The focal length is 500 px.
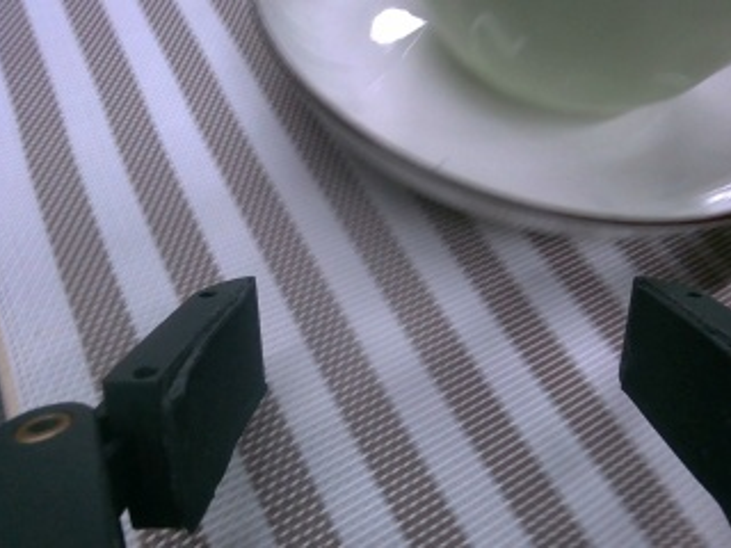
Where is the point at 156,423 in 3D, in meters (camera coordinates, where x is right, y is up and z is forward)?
(-0.028, -0.020, 0.067)

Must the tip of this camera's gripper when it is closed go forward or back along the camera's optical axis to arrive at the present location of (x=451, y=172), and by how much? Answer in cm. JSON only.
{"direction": "forward", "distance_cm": 3.6}

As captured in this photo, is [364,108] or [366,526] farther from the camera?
[364,108]

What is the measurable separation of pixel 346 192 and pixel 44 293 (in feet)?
0.261

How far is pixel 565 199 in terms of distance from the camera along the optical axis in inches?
5.78

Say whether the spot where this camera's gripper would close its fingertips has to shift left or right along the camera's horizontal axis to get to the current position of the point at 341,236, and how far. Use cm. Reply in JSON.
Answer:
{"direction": "left", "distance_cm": 2.2}

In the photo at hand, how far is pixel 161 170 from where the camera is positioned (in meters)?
0.143

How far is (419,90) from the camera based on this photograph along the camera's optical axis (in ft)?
0.543

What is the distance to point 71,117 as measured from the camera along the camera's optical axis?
0.150m

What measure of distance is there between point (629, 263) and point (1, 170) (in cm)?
17.6

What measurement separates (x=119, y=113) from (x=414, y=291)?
10.4 centimetres

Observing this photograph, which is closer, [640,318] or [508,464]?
[640,318]

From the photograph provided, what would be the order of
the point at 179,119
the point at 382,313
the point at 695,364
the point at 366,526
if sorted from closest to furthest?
1. the point at 695,364
2. the point at 366,526
3. the point at 382,313
4. the point at 179,119

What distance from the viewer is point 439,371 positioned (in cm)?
11.9

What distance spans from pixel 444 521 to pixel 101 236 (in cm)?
10.9

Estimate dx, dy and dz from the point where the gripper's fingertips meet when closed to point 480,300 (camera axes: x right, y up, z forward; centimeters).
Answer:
(1.4, 0.0, 1.6)

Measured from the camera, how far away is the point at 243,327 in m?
0.091

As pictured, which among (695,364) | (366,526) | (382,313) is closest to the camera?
(695,364)

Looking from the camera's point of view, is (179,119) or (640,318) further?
(179,119)

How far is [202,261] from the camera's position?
130 mm

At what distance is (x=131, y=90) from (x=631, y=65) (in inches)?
5.64

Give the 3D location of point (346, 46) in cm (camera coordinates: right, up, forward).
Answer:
(-0.6, 7.6, 16.5)

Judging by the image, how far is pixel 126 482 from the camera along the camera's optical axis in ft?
0.226

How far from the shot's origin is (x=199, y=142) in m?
0.148

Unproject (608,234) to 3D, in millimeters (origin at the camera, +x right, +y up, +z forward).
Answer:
(56, 9, 111)

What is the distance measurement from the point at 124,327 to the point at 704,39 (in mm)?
149

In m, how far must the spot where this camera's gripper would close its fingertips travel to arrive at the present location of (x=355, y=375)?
0.025
